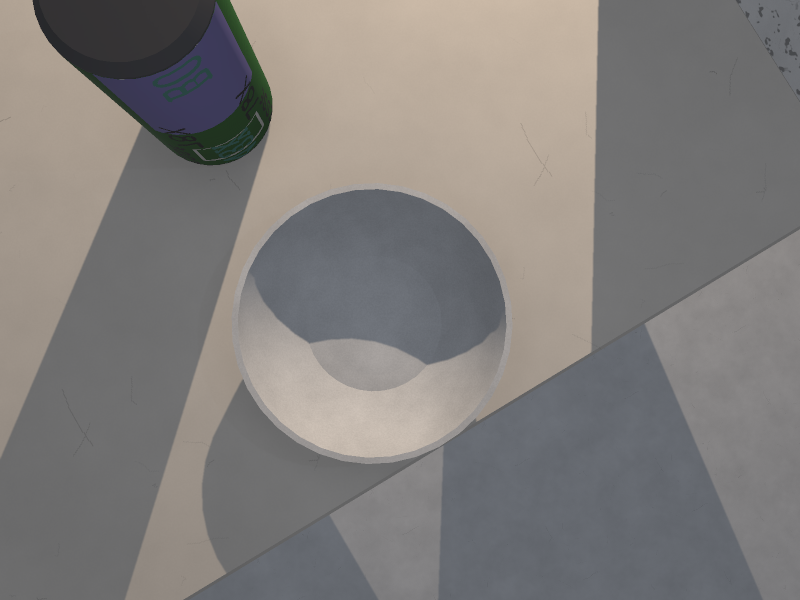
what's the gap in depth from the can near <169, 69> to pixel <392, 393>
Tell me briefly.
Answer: About 104 millimetres.
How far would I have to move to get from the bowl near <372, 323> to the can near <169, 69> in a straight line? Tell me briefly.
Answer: I get 161 millimetres.
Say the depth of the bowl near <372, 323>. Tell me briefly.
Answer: Close to 333 millimetres.
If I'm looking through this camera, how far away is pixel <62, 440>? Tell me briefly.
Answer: Depth: 330 millimetres.
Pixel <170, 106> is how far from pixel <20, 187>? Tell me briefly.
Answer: Roughly 143 millimetres in a straight line.
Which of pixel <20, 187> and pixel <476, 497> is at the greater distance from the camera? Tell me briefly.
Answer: The more distant is pixel <476, 497>.
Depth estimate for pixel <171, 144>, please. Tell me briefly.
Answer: Around 305 millimetres.
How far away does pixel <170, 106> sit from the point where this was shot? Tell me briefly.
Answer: I'd say 252 millimetres.
